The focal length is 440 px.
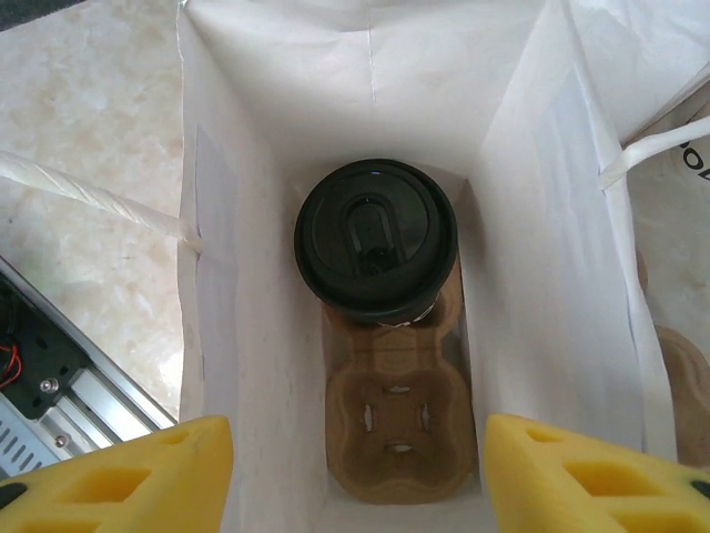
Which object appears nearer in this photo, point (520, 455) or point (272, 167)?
point (520, 455)

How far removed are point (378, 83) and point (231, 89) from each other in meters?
0.058

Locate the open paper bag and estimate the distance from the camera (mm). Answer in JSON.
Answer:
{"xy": [239, 255], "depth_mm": 168}

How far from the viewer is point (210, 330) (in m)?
0.138

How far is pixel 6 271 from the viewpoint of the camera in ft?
1.341

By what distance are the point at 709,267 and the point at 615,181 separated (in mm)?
333

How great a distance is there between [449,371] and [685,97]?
281mm

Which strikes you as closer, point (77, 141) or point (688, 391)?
point (688, 391)

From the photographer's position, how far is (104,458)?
0.072m

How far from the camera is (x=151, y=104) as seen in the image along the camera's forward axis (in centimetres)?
43.4

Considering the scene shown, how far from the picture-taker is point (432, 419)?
0.340m

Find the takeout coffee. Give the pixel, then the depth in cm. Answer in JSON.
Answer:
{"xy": [375, 239], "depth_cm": 22.1}

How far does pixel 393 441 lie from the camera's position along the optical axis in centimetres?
34.6

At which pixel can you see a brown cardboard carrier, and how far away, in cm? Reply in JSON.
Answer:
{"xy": [394, 450], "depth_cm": 34.4}

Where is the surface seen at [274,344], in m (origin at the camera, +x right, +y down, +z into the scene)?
(-0.039, 0.035, 0.211)

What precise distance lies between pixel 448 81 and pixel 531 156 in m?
0.044

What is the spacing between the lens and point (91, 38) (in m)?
0.456

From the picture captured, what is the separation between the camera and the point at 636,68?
0.344 meters

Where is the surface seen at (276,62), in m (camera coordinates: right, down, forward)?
(-0.029, -0.078, 0.162)

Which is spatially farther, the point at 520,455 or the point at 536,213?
the point at 536,213
